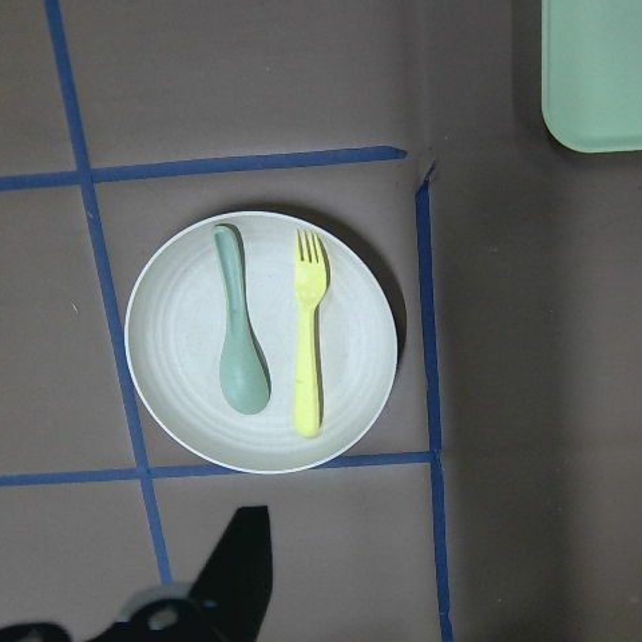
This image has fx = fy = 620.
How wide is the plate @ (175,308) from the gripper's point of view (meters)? Just about 0.203 m.
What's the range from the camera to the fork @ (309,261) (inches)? The fork @ (309,261) sits about 17.9 in away.
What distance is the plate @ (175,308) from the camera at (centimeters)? Looks like 47.1 cm.
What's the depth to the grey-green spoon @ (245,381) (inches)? About 18.7 in.
